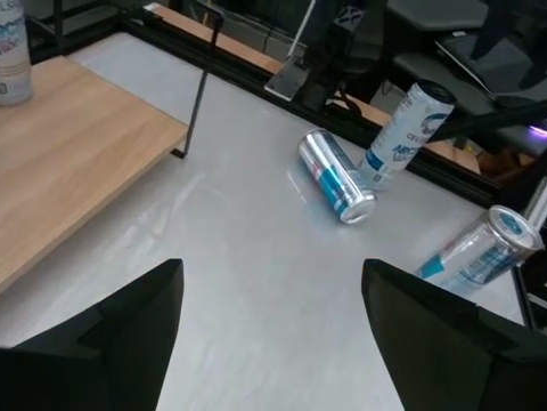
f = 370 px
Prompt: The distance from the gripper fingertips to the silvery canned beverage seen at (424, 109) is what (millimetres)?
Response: 431 millimetres

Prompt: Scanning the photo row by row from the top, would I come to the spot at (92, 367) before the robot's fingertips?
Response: no

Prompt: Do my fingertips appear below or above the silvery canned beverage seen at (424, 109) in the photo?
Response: below

